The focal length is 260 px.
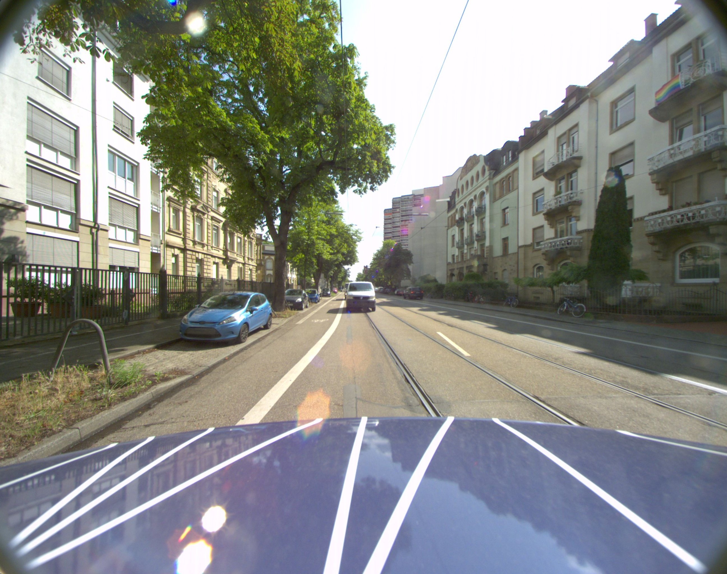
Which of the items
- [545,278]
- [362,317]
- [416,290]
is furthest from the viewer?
[416,290]

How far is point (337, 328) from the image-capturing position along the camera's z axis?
412 inches

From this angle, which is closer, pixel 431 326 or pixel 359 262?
pixel 431 326

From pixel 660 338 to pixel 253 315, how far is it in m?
13.6

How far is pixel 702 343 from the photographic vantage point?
25.8 ft

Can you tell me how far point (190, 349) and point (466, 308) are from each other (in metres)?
18.3

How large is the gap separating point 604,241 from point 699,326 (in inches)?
187

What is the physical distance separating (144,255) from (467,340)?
20822 millimetres

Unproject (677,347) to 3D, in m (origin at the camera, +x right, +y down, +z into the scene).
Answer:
(9.15, 1.68, 7.48)

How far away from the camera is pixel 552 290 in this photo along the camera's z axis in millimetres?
19334

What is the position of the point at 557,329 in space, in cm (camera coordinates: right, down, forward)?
(779, 161, 1034)

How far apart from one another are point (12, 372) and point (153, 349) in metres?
2.15

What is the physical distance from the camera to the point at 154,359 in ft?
19.8

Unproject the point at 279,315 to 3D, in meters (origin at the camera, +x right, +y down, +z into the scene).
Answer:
(-4.46, 1.33, 13.36)

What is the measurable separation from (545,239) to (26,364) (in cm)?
3071

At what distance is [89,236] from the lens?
44.8 ft

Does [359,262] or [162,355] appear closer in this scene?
[162,355]

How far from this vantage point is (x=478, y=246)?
114 ft

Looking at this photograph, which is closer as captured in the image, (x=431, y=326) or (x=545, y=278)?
(x=431, y=326)

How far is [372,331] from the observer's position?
32.3 feet

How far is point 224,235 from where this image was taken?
1124 inches

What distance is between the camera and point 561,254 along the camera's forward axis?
69.9 feet

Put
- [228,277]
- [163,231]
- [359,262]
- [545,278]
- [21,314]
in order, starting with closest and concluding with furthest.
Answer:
[21,314], [163,231], [545,278], [228,277], [359,262]
